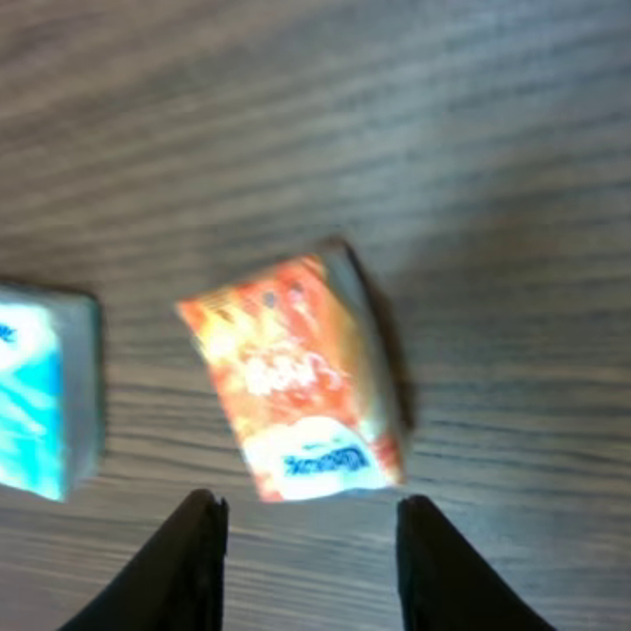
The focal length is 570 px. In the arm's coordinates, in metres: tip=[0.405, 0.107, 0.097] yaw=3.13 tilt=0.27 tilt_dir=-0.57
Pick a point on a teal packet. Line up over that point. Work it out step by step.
Teal packet: pixel (16, 353)
Where the gripper would land: (395, 338)
Offset right in the image: about -0.125 m
Offset up in the image: about -0.008 m
Image right, in the arm's axes = (cos(yaw), sin(yaw)) = (cos(3.13), sin(3.13)) = (-1.000, 0.012)
Image up, in the arm's axes = (-sin(yaw), cos(yaw)) = (-0.012, -1.000)
Move = offset right * image right + offset up * image up = -0.125 * (-1.000, 0.012) + (-0.008) * (-0.012, -1.000) = (0.125, 0.007) m
Goal = tip + move = (0.405, 0.107) + (0.125, 0.007) = (0.530, 0.114) m
Length of the move = sqrt(0.125^2 + 0.007^2) = 0.125 m
Lined up to begin with (within 0.02 m)? 0.125 >= 0.02, so no
